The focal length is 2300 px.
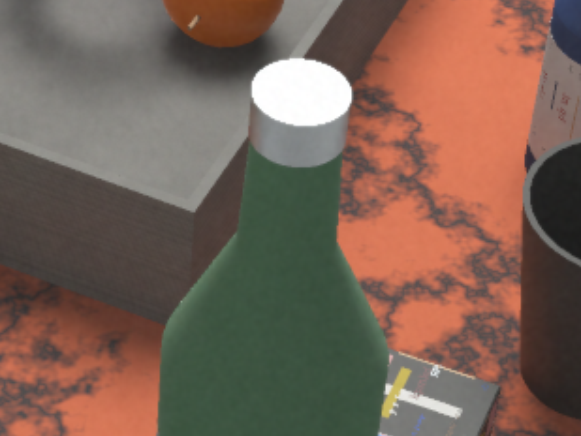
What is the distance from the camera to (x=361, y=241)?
3.528 feet

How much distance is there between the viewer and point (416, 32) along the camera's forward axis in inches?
46.77

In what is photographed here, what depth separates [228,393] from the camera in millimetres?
741

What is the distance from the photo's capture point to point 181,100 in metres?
1.132

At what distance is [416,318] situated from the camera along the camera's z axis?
41.03 inches
